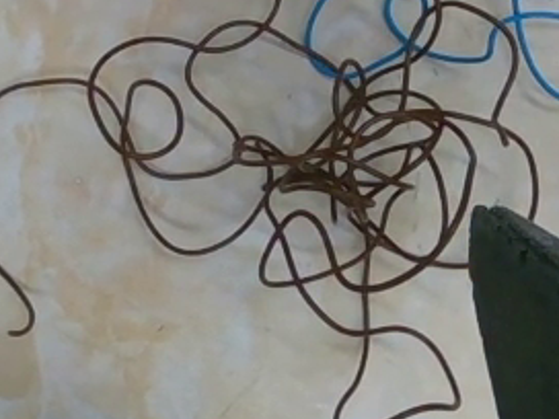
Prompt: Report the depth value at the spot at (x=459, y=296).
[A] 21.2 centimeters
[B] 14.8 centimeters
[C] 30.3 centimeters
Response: C

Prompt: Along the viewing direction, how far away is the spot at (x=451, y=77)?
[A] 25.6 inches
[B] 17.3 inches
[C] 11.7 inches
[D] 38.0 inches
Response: C

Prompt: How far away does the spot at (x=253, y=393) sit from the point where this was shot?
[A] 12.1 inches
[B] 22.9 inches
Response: A

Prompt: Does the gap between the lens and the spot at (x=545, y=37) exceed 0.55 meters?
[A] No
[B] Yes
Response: A

